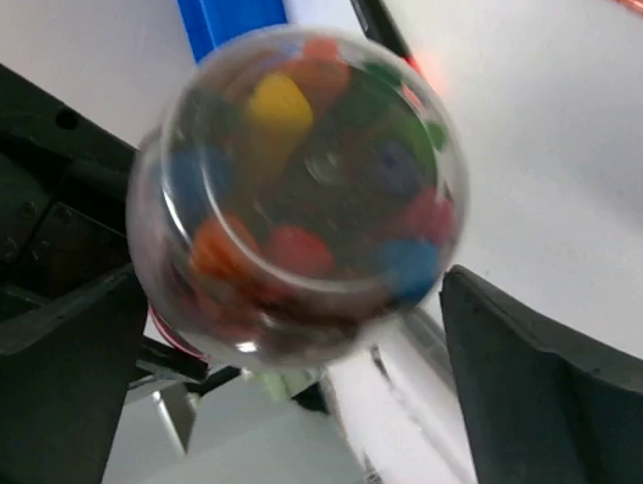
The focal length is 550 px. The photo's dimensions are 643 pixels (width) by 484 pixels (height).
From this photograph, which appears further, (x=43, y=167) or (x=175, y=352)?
(x=43, y=167)

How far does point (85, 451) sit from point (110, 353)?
0.068 feet

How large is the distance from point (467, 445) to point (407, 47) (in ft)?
1.241

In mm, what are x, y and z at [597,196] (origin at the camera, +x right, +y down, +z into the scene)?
(131, -22, 258)

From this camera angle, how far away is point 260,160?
10.2 centimetres

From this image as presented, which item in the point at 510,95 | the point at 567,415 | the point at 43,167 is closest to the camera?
the point at 567,415

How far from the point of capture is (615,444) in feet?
0.214

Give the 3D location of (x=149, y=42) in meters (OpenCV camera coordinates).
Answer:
(-0.254, -0.294, 0.781)

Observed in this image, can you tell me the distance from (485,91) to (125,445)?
363.3 cm

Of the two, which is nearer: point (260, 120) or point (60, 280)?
point (260, 120)

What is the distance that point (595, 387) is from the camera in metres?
0.071

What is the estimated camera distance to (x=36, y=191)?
0.201 metres

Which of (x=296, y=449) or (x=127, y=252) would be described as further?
(x=296, y=449)

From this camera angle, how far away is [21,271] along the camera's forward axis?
7.83 inches

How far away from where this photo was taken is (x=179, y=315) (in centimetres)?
11.6

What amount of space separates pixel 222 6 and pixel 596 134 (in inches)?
16.80

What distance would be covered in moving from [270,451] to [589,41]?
132.48 inches

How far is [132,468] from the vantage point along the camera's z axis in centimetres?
327.9

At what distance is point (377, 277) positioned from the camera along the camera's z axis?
0.348 feet

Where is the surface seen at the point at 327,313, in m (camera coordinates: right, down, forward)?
(0.001, 0.013, 0.105)

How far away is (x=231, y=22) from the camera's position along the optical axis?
1.829 feet

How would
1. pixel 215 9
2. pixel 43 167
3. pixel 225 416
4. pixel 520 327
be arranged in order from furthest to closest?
pixel 225 416 > pixel 215 9 > pixel 43 167 > pixel 520 327

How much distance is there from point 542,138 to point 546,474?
226 millimetres
